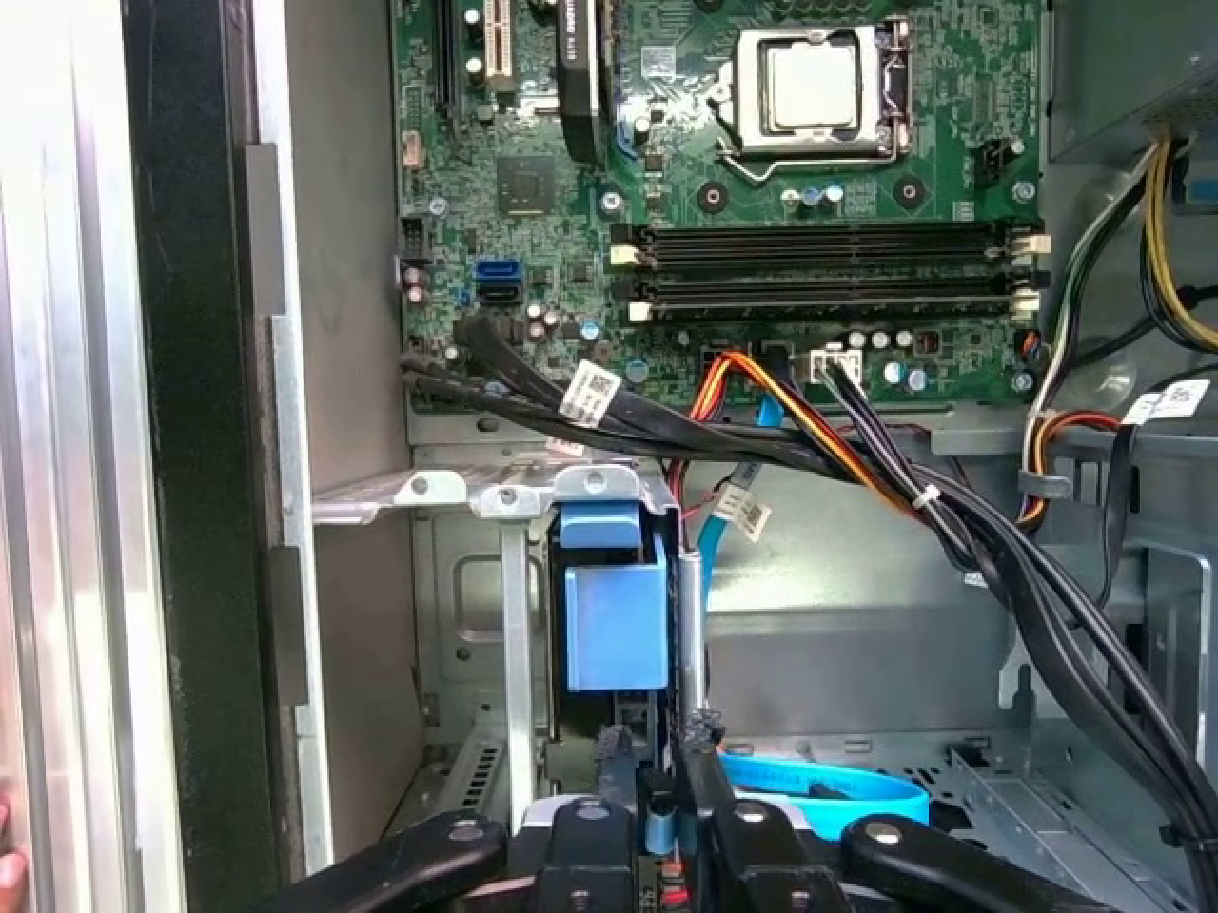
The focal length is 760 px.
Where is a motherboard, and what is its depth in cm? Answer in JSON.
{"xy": [661, 185], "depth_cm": 28.6}
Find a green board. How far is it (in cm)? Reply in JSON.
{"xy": [975, 58], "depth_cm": 28.2}
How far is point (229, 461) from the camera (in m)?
0.137
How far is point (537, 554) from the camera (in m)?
0.161
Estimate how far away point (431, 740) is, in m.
0.313
